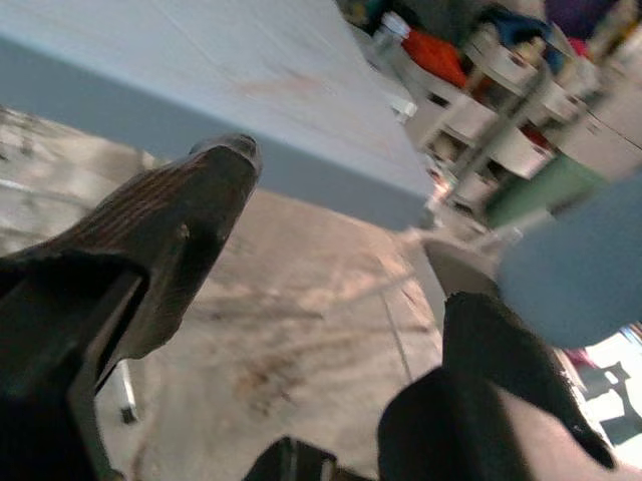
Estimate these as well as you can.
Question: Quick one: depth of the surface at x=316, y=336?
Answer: 1.005 m

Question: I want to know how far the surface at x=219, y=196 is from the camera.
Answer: 0.071 m

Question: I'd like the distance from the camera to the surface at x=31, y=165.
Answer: 0.926 m

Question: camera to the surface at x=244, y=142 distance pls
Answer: 0.095 m

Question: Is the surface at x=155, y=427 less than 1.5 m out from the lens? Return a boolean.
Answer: True

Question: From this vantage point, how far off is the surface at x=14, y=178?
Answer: 0.896 m

